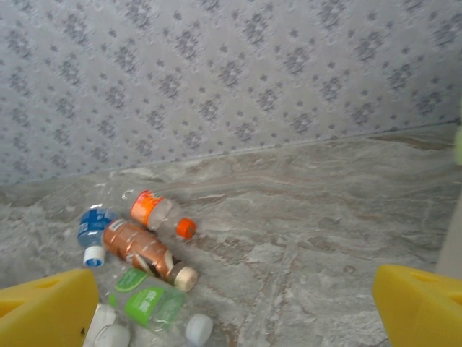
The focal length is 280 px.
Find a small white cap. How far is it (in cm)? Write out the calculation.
Position in the image: (199, 327)
Edge pixels: (187, 323), (209, 334)
Apparent size = sqrt((209 - 187)^2 + (334 - 323)^2) = 25 px
True size: about 3.0 cm
Depth = focal length * true size / apparent size = 280 * 3.0 / 25 = 33.6 cm
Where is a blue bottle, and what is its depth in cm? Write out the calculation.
Position in the image: (95, 220)
Edge pixels: (85, 264), (101, 208)
Apparent size = sqrt((101 - 85)^2 + (264 - 208)^2) = 58 px
True size: about 9.4 cm
Depth = focal length * true size / apparent size = 280 * 9.4 / 58 = 45.4 cm
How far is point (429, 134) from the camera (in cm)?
50.8
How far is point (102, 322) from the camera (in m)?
0.372
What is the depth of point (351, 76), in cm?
48.9
